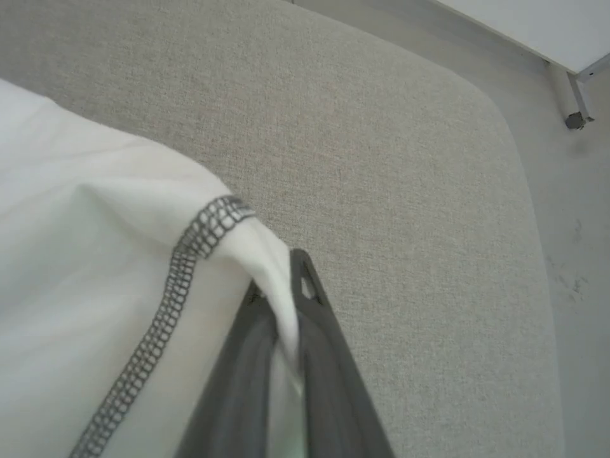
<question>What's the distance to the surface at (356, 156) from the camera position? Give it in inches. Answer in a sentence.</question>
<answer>The surface at (356, 156) lies at roughly 9.1 inches from the camera.</answer>
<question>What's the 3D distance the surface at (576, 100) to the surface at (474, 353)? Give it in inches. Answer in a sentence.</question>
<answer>Taking depth into account, the surface at (576, 100) and the surface at (474, 353) are 53.6 inches apart.</answer>
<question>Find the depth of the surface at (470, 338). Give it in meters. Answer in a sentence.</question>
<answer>From where the picture was taken, the surface at (470, 338) is about 0.239 meters away.</answer>
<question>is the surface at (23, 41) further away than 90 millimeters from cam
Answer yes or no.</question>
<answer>Yes.</answer>
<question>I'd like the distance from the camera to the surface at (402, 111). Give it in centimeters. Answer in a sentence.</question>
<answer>The distance between the lens and the surface at (402, 111) is 27.3 centimeters.</answer>
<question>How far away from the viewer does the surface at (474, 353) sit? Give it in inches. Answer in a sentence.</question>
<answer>Looking through the camera, the surface at (474, 353) is about 9.4 inches away.</answer>
